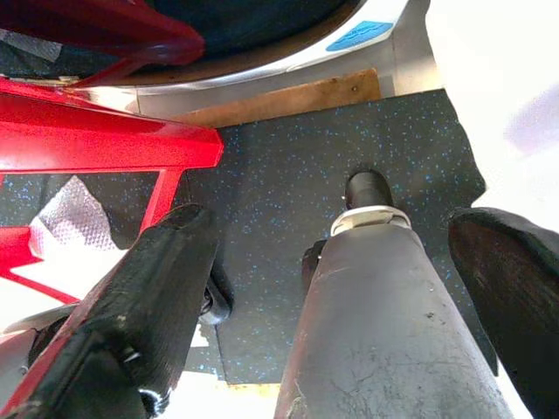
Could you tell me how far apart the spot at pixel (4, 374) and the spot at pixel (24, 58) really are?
42.2 cm
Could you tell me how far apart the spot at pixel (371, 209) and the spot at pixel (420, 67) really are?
57.0 cm
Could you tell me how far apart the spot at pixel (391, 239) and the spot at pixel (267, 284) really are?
49.8 cm
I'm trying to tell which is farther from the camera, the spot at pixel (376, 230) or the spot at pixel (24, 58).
The spot at pixel (24, 58)
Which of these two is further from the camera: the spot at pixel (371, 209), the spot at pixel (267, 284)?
The spot at pixel (267, 284)
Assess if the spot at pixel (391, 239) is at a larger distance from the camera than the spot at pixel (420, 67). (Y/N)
N
